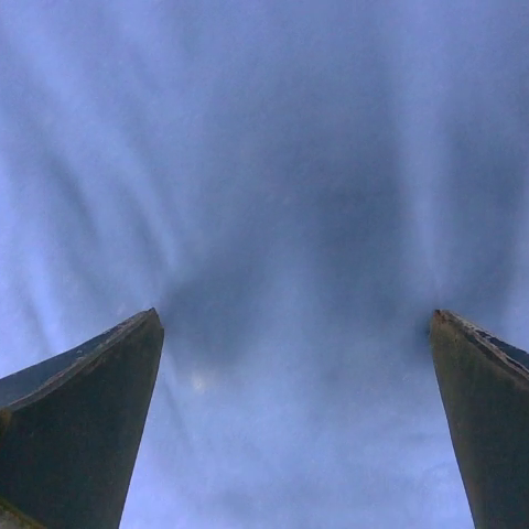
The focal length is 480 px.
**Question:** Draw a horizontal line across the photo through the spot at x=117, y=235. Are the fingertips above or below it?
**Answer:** Below.

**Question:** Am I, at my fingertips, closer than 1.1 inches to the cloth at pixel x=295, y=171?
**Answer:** No.

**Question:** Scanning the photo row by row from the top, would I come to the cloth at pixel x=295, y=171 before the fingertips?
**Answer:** Yes.

